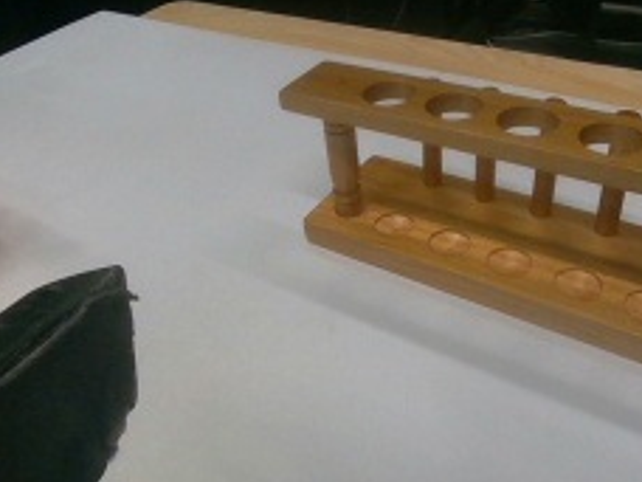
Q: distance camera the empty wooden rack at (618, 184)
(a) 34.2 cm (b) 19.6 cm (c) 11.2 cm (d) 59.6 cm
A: (b)
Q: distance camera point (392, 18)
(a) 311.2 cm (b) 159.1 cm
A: (b)
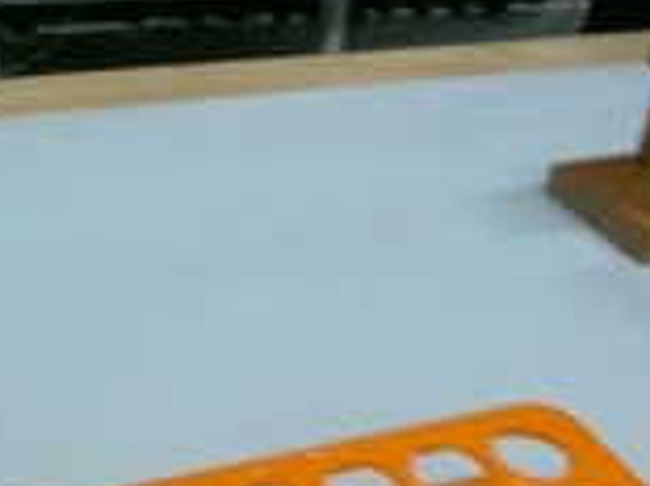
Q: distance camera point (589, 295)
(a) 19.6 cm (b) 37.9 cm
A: (b)
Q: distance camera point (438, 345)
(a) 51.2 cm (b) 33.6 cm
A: (b)
